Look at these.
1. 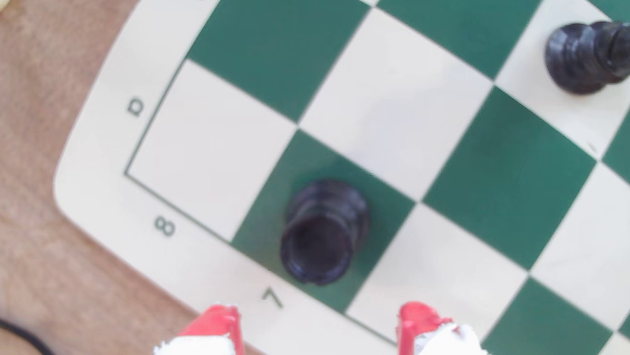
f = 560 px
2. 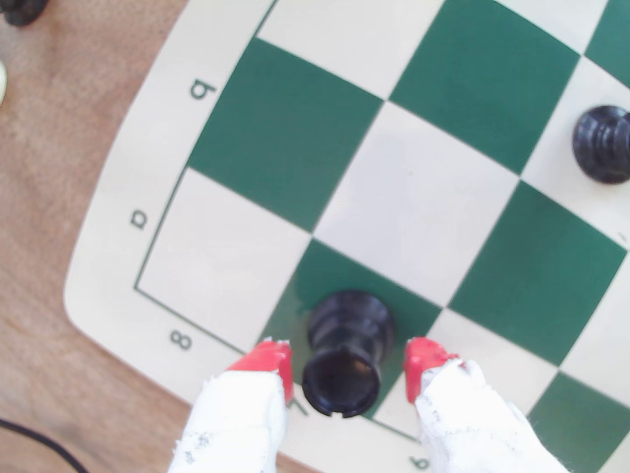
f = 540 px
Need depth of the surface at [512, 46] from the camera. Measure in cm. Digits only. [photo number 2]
11.4
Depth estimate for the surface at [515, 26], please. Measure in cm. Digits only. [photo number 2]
11.3
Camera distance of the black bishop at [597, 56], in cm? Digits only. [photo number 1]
10.6
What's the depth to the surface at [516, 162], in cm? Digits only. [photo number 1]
13.7
